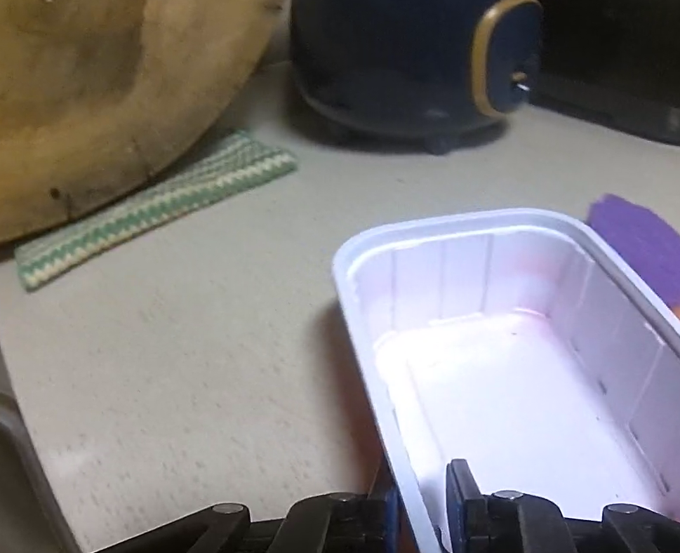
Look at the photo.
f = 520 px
**Question:** is the surface at (318, 175) more distant from the lens than the surface at (160, 247)
**Answer:** Yes.

**Question:** ok so the surface at (147, 397) and the surface at (519, 130), which one is further away from the camera in this shot
**Answer:** surface at (519, 130)

**Question:** Can you tell how far the surface at (127, 31) is from the camera, in centimeters? Round it.
**Answer:** 36

**Question:** Please report the distance between the lens and the surface at (664, 130). Use centimeters. Round it.
**Answer:** 45

**Question:** Tell me how far into the scene the surface at (557, 538) sits, measured from the camera. Use centimeters. Round it.
**Answer:** 8

